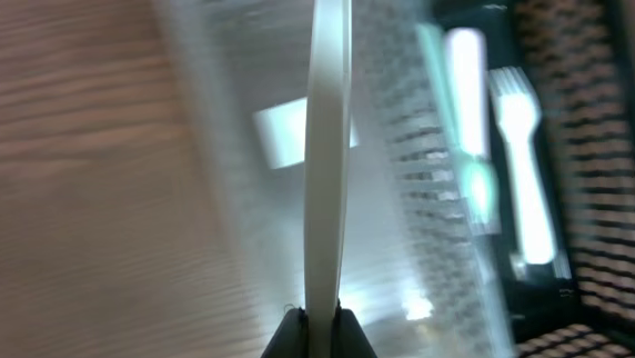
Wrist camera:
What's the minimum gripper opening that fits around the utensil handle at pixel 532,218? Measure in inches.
1.0 inches

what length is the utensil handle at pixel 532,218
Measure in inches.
4.0 inches

